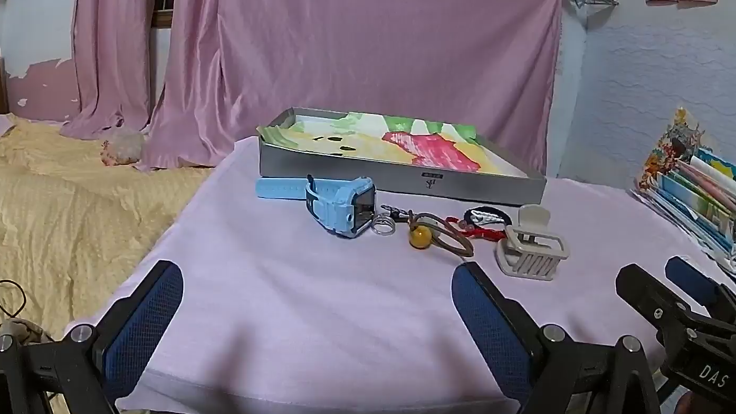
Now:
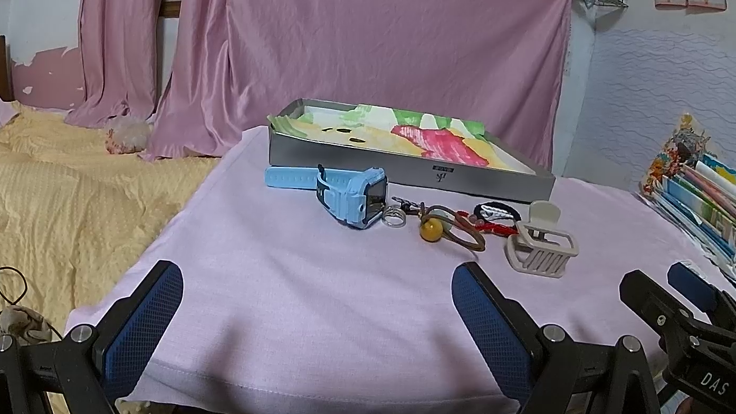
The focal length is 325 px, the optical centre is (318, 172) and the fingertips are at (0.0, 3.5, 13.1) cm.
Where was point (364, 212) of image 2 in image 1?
[352, 221]
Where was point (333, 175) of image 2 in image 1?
[322, 185]
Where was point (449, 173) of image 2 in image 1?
[439, 179]
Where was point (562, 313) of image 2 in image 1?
[558, 314]
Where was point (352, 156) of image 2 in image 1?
[341, 165]
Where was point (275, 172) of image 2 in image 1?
[266, 183]
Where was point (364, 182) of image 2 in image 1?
[351, 192]
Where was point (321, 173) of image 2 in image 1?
[310, 184]
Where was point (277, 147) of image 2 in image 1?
[267, 158]
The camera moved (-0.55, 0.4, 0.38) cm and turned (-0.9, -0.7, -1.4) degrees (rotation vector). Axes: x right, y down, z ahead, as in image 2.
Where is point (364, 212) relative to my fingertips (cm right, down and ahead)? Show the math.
Match in image 1: (352, 221)
Lens distortion: small
Corrected for the turn = (352, 221) rotated by (0.9, 0.7, 1.4) degrees = (355, 217)
Parallax in x = 355 - 364 = -9 px, too small to triangulate
Depth by eye ≈ 24.1 cm
Right of the camera = (x - centre x) * depth / focal length = (364 - 318) * 24.1 / 325 = 3.4 cm
Down from the camera = (y - centre y) * depth / focal length = (212 - 172) * 24.1 / 325 = 3.0 cm
From the fingertips = (right, down, depth) - fingertips = (3.4, 3.0, 24.1) - (0.0, 3.5, 13.1) = (3.4, -0.5, 11.0) cm
Between the fingers? no
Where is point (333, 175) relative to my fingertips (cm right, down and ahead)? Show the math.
Match in image 1: (322, 185)
Lens distortion: small
Corrected for the turn = (322, 185) rotated by (0.9, 0.7, 1.4) degrees = (326, 180)
Parallax in x = 326 - 333 = -7 px, too small to triangulate
Depth by eye ≈ 29.4 cm
Right of the camera = (x - centre x) * depth / focal length = (333 - 318) * 29.4 / 325 = 1.4 cm
Down from the camera = (y - centre y) * depth / focal length = (175 - 172) * 29.4 / 325 = 0.3 cm
From the fingertips = (right, down, depth) - fingertips = (1.4, 0.3, 29.4) - (0.0, 3.5, 13.1) = (1.4, -3.2, 16.3) cm
Between the fingers? no
